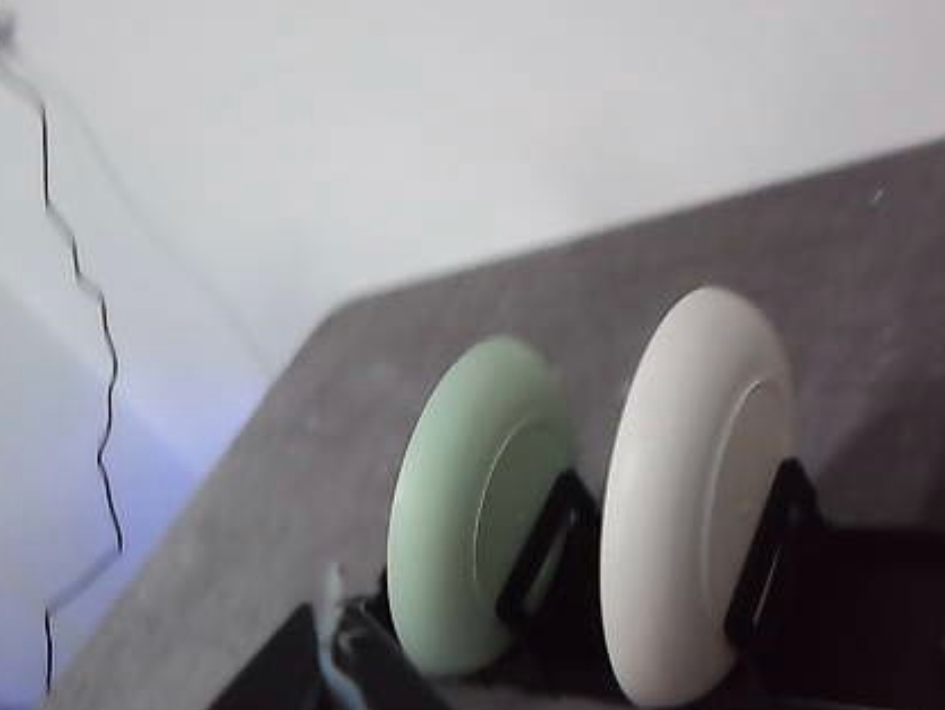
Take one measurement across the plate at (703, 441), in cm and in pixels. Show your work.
Actual size ≈ 18.6 cm
Opposite edges: (632, 702), (743, 300)
Size in the image = √((743 - 632)² + (702 - 300)²) = 417 px
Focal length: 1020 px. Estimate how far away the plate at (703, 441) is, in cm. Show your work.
Depth = focal length × actual size / size in the image = 1020 × 18.6 / 417 = 45.5 cm
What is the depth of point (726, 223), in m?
0.830
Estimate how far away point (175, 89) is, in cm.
112.4
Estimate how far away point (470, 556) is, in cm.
54.6
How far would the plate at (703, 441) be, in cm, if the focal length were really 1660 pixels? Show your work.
Depth = focal length × actual size / size in the image = 1660 × 18.6 / 417 = 74.0 cm
